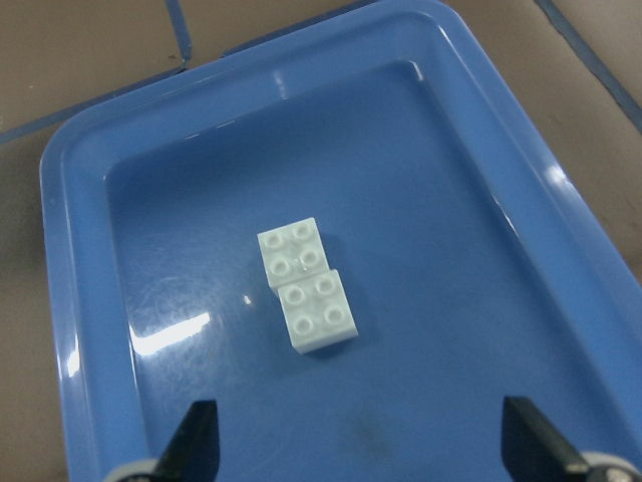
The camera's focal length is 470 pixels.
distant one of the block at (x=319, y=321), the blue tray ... the blue tray
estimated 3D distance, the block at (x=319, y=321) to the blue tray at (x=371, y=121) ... 136mm
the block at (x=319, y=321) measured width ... 31mm
